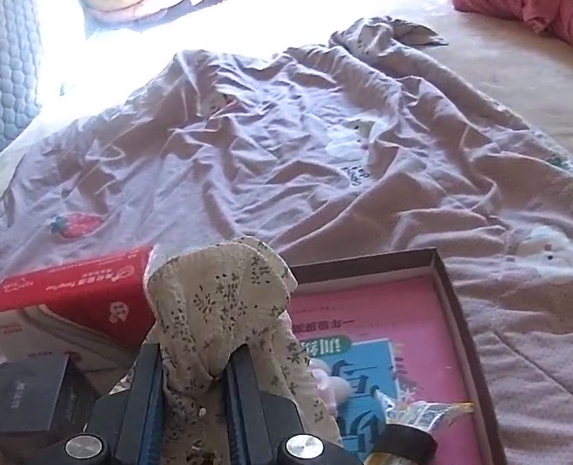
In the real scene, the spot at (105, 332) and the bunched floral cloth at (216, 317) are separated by 11.8in, point to point.
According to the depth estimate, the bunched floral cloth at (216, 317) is 4.3in from the camera.
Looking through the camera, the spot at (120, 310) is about 14.1in away.
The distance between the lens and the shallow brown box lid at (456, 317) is 13.3in.
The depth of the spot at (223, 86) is 31.6in.
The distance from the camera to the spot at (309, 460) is 2.9in.
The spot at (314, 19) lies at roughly 46.5in from the camera.
